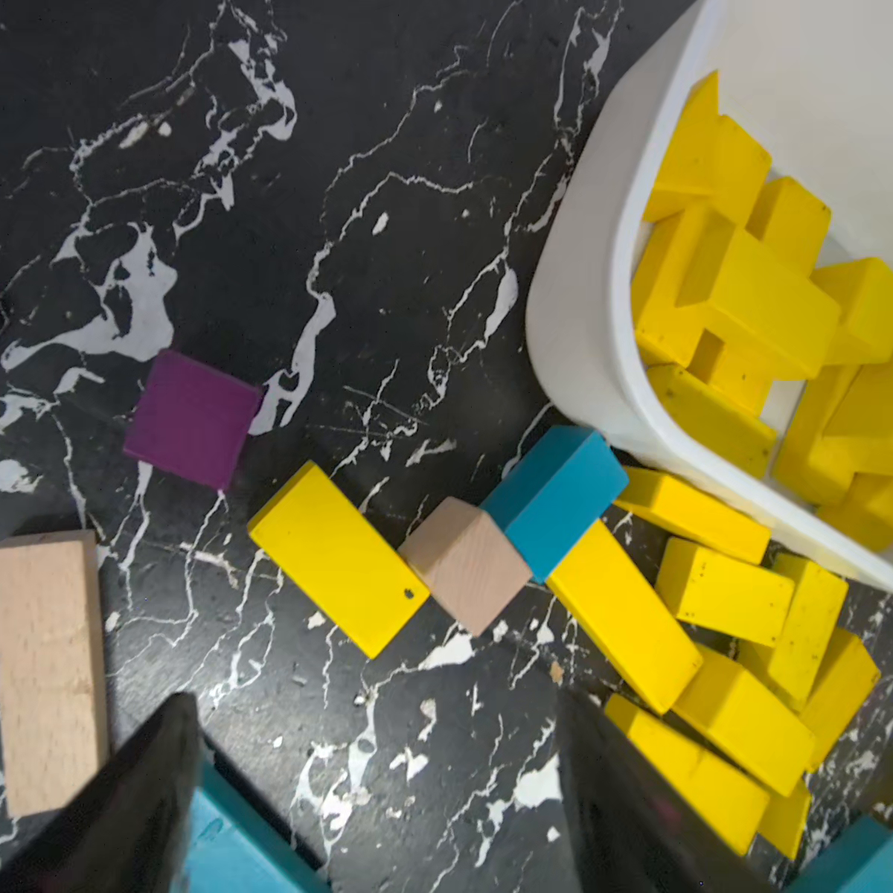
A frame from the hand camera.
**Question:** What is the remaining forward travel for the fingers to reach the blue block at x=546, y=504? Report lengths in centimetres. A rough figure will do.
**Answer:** I'd say 8 cm.

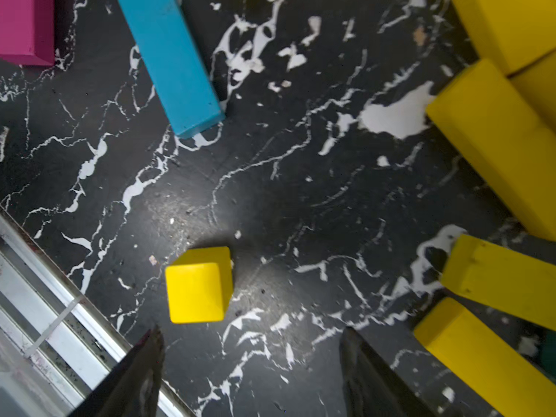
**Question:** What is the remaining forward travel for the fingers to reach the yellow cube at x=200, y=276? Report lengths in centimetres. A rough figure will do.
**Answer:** I'd say 4 cm.

